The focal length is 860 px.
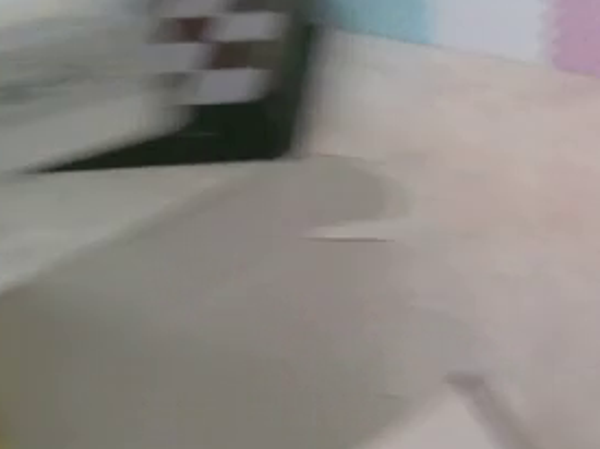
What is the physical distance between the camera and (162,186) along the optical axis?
20.45 inches

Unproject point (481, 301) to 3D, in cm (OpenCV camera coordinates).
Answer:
(8.6, 3.7, 39.9)

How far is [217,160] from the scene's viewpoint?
528 mm

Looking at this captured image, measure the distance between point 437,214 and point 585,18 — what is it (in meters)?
0.182

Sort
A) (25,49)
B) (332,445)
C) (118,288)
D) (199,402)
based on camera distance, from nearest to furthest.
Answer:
(25,49), (332,445), (199,402), (118,288)

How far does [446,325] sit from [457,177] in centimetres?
12.0

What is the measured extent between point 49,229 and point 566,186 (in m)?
0.288

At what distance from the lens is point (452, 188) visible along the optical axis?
47.5 cm

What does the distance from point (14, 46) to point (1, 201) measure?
0.408 metres

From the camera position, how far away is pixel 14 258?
0.484 meters

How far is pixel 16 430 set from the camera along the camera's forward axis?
14.99 inches

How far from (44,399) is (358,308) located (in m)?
0.148

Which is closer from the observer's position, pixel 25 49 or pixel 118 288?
pixel 25 49

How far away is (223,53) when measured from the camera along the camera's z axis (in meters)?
0.557

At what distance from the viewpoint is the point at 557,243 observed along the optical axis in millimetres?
425

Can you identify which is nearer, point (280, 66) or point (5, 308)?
point (5, 308)

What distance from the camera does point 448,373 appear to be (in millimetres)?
366

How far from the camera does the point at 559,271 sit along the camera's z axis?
40.7 centimetres

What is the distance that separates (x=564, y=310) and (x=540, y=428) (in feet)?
0.235

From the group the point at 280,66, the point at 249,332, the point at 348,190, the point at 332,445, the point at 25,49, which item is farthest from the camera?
the point at 280,66

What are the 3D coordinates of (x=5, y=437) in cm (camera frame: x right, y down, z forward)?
(-12.6, 9.2, 37.9)

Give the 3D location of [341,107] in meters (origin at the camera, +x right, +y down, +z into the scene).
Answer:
(0.028, -0.074, 0.564)

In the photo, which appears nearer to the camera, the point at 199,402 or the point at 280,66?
the point at 199,402
